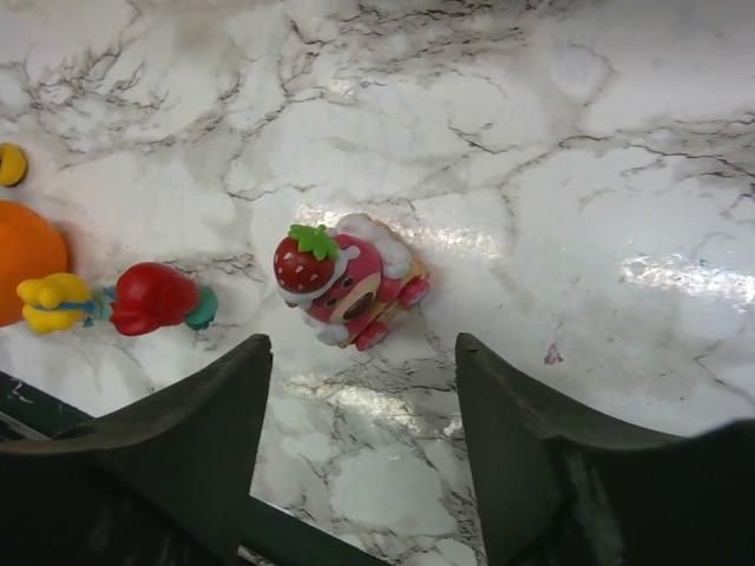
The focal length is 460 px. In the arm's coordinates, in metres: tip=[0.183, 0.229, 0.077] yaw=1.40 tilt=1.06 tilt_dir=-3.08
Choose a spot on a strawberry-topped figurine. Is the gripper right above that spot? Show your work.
Strawberry-topped figurine: pixel (349, 274)
Going straight down, the gripper lands at: (421, 347)
Error right in the image ≈ -0.010 m
Error up in the image ≈ 0.026 m
Image right, in the arm's axes = (cos(yaw), sin(yaw)) = (cos(1.40), sin(1.40)) = (0.170, 0.985)
Image up, in the arm's axes = (-sin(yaw), cos(yaw)) = (-0.985, 0.170)
Move = error right × image right + error up × image up = -0.010 × (0.170, 0.985) + 0.026 × (-0.985, 0.170) = (-0.027, -0.005) m
New position = tip + move = (0.183, 0.229) + (-0.027, -0.005) = (0.156, 0.224) m
Distance to move = √((-0.027)² + (-0.005)²) = 0.027 m
Lined up (within 0.02 m)? 0.027 ≥ 0.02, so no
